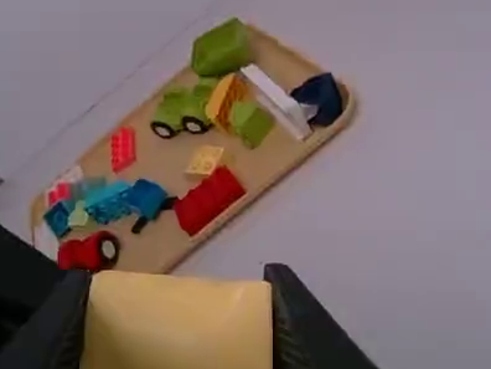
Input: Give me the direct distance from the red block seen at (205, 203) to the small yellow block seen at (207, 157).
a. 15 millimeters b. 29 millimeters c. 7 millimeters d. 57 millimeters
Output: d
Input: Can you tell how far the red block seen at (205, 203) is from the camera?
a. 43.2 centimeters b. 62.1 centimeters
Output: a
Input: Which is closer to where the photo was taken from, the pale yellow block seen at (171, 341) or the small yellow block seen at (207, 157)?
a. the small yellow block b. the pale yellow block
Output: b
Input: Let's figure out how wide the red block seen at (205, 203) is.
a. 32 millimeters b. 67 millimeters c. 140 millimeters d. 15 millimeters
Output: a
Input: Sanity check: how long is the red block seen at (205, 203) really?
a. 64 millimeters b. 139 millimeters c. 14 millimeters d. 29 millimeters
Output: a
